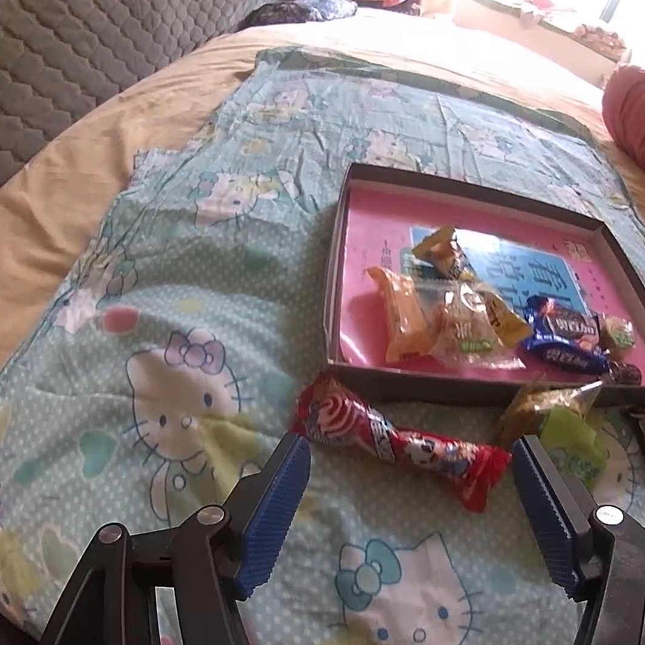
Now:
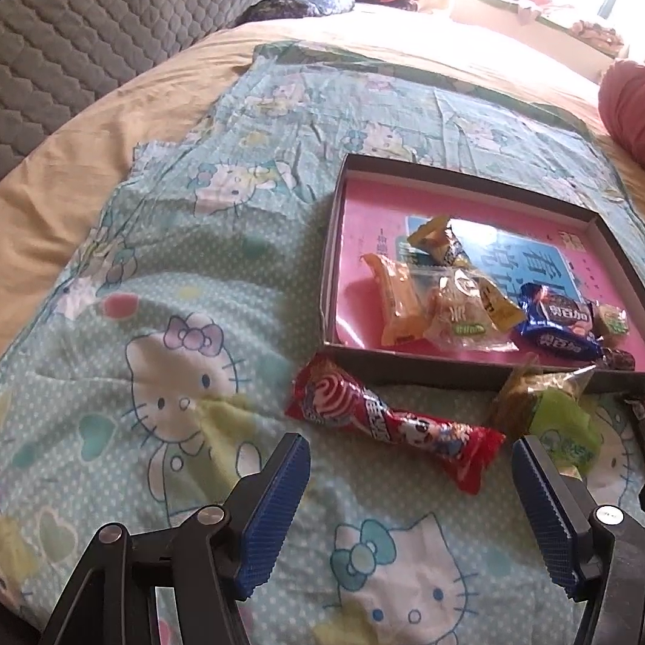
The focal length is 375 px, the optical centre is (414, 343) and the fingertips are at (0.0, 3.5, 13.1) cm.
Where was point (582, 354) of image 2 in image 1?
[588, 368]
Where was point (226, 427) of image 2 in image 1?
[228, 446]
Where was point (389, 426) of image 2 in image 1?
[395, 446]
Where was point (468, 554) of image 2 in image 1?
[473, 573]
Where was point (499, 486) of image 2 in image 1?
[505, 503]
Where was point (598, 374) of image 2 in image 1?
[605, 389]
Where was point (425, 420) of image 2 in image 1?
[431, 439]
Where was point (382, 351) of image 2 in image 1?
[387, 370]
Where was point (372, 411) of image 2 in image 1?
[377, 431]
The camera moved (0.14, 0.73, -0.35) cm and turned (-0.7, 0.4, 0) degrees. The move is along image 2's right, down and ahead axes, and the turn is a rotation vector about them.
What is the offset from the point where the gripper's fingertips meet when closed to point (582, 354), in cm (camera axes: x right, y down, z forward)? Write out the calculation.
In image 1: (588, 368)
Lens distortion: too large to triangulate
Depth by eye ≈ 26.3 cm
Right of the camera ≈ 12.6 cm
Down from the camera ≈ 0.8 cm
From the fingertips = (right, down, depth) - fingertips = (12.6, 0.8, 26.3) - (0.0, 3.5, 13.1) = (12.6, -2.7, 13.2) cm
Would the fingertips close on that exact spot? no
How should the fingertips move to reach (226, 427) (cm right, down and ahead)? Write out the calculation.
In image 1: (228, 446)
Lens distortion: too large to triangulate
Depth by eye ≈ 17.1 cm
Right of the camera ≈ -9.6 cm
Down from the camera ≈ 4.2 cm
From the fingertips = (right, down, depth) - fingertips = (-9.6, 4.2, 17.1) - (0.0, 3.5, 13.1) = (-9.6, 0.7, 4.0) cm
Would the fingertips close on that exact spot? no
